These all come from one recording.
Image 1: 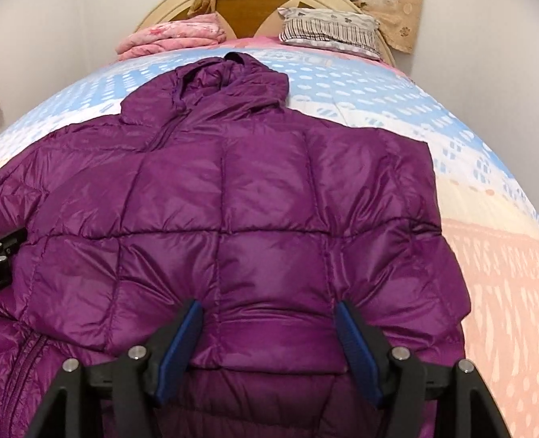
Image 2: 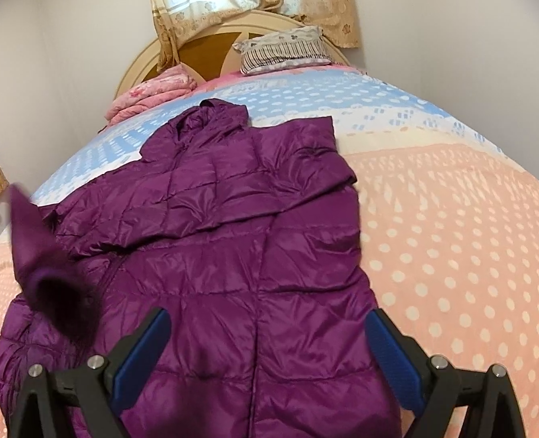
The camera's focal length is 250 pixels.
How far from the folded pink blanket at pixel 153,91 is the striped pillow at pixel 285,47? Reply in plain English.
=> Straight-line distance, the striped pillow at pixel 285,47 to the folded pink blanket at pixel 153,91: 83.6 cm.
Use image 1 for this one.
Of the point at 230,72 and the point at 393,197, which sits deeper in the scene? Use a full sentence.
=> For the point at 230,72 versus the point at 393,197, the deeper object is the point at 230,72.
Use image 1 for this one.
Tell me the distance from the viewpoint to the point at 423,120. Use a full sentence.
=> The z-distance from the camera to the point at 423,120 is 36.3 cm.
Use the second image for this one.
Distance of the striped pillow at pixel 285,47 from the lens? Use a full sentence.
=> The scene depth at the striped pillow at pixel 285,47 is 126.2 cm.
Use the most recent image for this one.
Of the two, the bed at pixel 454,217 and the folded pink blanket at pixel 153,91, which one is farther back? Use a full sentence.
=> Given the bed at pixel 454,217 and the folded pink blanket at pixel 153,91, the farther one from the lens is the folded pink blanket.
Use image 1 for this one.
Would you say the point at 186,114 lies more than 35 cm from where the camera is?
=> no
